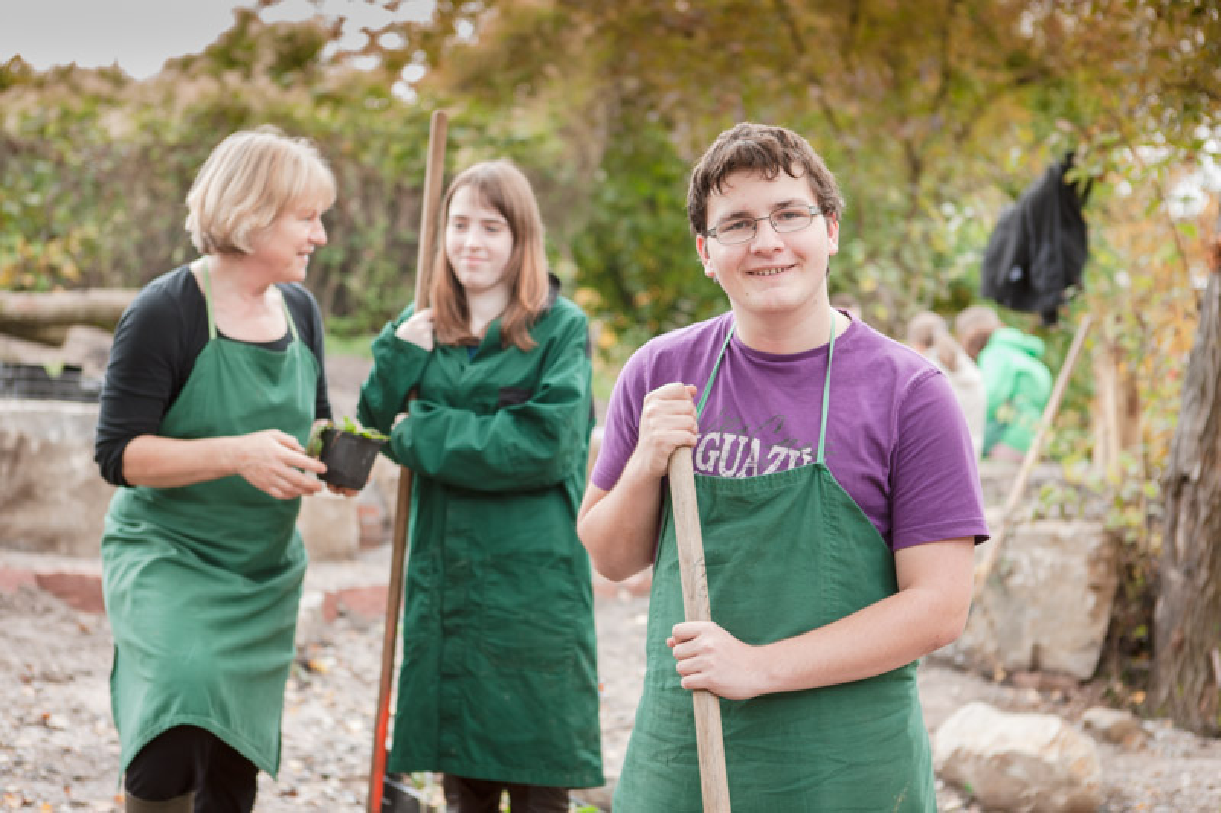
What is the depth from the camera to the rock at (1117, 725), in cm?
479.3
